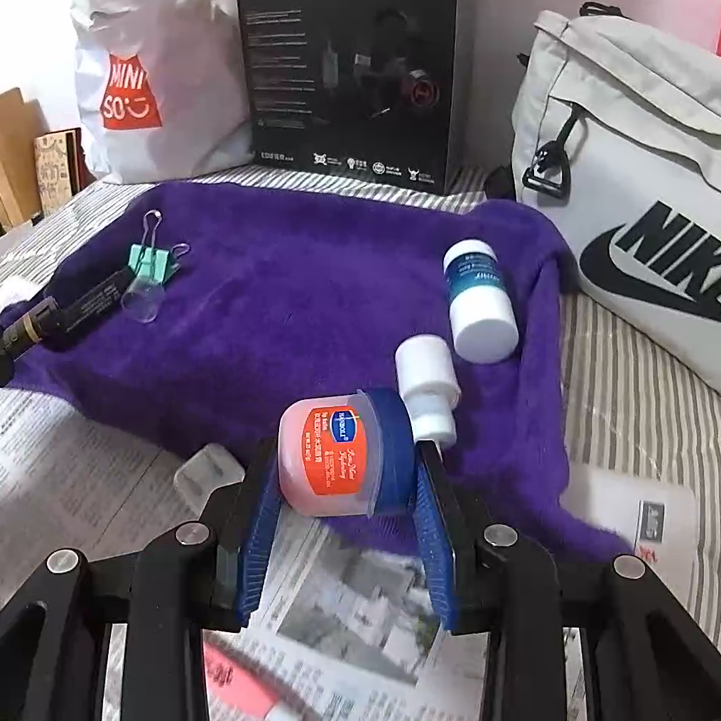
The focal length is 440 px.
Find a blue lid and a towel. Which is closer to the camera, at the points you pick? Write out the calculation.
Blue lid: pixel (399, 454), depth ~ 10.8 cm
Towel: pixel (293, 297), depth ~ 28.2 cm
Compare the depths: 10.8 < 28.2
Closer to the camera: blue lid
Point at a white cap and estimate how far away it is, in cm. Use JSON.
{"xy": [427, 378], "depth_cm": 19.8}
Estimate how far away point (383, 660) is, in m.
0.14
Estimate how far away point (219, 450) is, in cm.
17.6
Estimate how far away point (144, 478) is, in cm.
19.8
